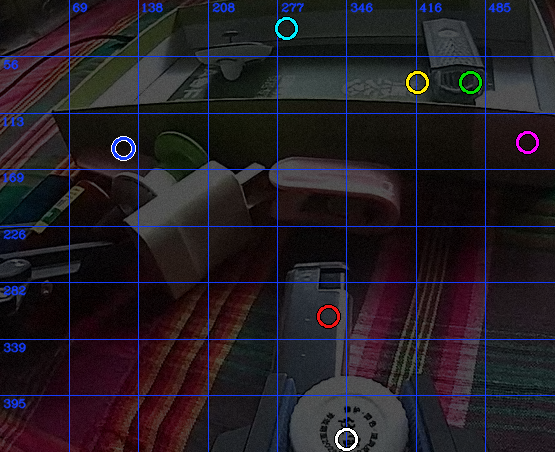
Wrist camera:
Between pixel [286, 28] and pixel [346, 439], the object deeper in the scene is pixel [286, 28].
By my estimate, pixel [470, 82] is 218 millimetres from the camera.
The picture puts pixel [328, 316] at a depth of 146 millimetres.
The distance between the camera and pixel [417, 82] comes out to 251 millimetres.
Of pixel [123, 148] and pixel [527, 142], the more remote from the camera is pixel [123, 148].
